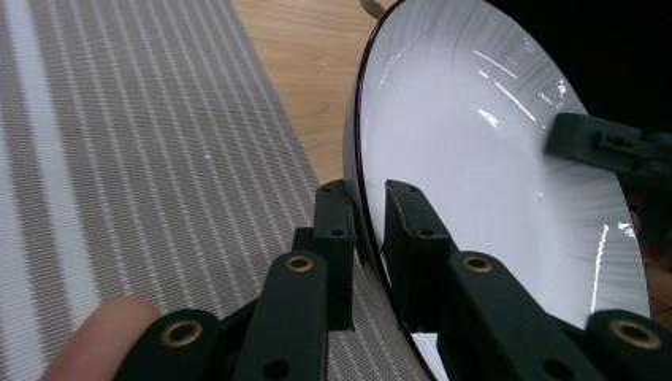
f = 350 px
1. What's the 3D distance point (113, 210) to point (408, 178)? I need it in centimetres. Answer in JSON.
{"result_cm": 15.6}
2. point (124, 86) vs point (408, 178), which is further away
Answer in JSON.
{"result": "point (124, 86)"}
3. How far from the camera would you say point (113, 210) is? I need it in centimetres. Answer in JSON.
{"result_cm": 18.4}
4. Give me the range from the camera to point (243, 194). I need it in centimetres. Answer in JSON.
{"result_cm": 22.9}
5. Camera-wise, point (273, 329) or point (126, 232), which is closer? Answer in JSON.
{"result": "point (273, 329)"}
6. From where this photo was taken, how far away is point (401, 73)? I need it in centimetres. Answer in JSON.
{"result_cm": 16.2}
